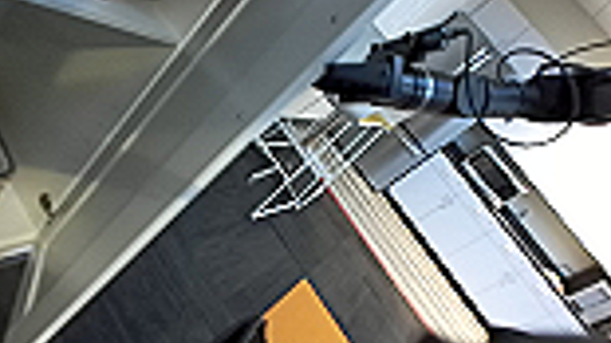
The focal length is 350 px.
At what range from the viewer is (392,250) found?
3.245 m

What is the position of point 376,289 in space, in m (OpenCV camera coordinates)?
(0.506, 0.845, 2.498)

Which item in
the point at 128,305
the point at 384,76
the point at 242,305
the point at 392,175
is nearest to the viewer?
the point at 384,76

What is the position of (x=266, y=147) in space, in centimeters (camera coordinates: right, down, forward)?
(-29.6, -17.6, 266.8)

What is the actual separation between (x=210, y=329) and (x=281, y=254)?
2.289 ft

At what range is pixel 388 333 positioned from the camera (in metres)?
2.228

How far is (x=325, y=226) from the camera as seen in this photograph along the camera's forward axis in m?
2.579

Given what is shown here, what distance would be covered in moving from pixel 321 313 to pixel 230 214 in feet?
2.338

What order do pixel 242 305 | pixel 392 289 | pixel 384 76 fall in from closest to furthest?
1. pixel 384 76
2. pixel 242 305
3. pixel 392 289

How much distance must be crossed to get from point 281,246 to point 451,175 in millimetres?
2574

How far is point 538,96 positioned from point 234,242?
1531 millimetres

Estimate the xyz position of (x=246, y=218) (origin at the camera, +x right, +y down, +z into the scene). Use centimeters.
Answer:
(-32.7, 26.2, 195.2)

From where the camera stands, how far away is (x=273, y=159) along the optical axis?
2.627 m

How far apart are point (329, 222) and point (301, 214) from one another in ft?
1.064

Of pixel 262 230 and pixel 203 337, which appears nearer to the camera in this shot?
pixel 203 337

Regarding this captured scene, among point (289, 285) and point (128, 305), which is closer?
point (128, 305)

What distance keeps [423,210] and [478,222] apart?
22.08 inches

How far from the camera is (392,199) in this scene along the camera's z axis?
4.124 metres

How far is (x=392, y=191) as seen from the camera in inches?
163.18

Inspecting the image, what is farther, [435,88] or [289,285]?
[289,285]

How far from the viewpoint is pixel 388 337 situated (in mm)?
2199

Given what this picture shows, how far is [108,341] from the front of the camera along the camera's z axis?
1.050 m

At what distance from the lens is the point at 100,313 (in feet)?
3.563
